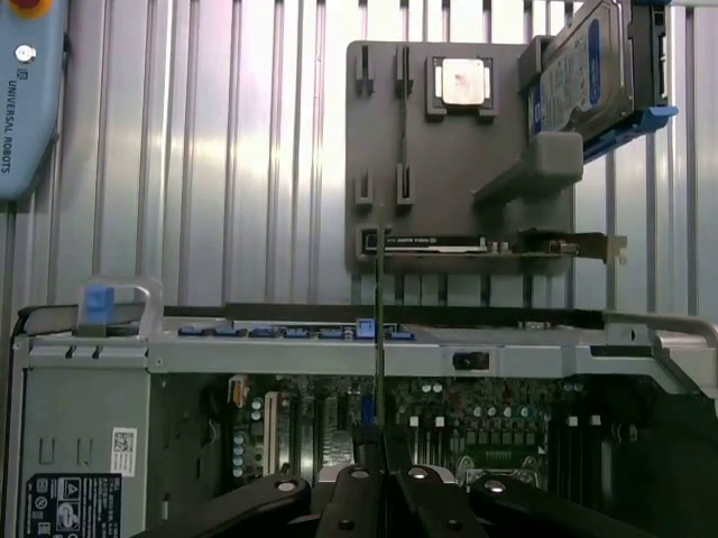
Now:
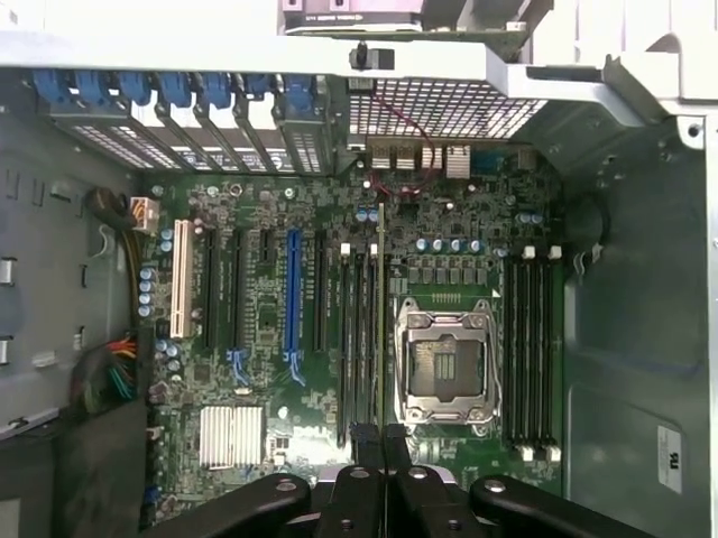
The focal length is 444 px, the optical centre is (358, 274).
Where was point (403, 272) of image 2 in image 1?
[461, 433]
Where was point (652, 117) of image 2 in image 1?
[694, 389]
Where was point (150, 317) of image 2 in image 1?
[242, 476]
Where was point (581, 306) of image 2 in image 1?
[618, 469]
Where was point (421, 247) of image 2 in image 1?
[477, 414]
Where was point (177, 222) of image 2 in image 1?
[267, 396]
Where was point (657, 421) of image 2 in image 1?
out of view
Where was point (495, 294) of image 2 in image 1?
[540, 450]
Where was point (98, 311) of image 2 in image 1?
[206, 487]
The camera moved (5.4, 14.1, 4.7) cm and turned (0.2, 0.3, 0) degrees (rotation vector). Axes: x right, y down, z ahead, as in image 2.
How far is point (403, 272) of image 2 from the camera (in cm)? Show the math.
Match in image 1: (461, 433)
Lens distortion: small
Corrected for the turn = (461, 433) rotated by (-0.2, -0.3, 0) degrees = (459, 435)
Shift in y = 435 - 272 = 163 px
Pixels from centre = 435 - 274 = 161 px
Depth = (focal length * move down - pixels from centre * move ahead) / shift = (444 * 14.1 - 161 * 4.7) / 163 = (6260.4 - 756.7) / 163 = 5503.7 / 163 = 33.8 cm
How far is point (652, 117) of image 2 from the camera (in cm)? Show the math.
Match in image 1: (694, 389)
Lens distortion: small
Corrected for the turn = (694, 389) rotated by (-0.2, -0.3, 0) degrees = (691, 390)
Shift in y = 390 - 117 = 273 px
Pixels from centre = 390 - 274 = 116 px
Depth = (focal length * move down - pixels from centre * move ahead) / shift = (444 * 14.1 - 116 * 4.7) / 273 = (6260.4 - 545.2) / 273 = 5715.2 / 273 = 20.9 cm
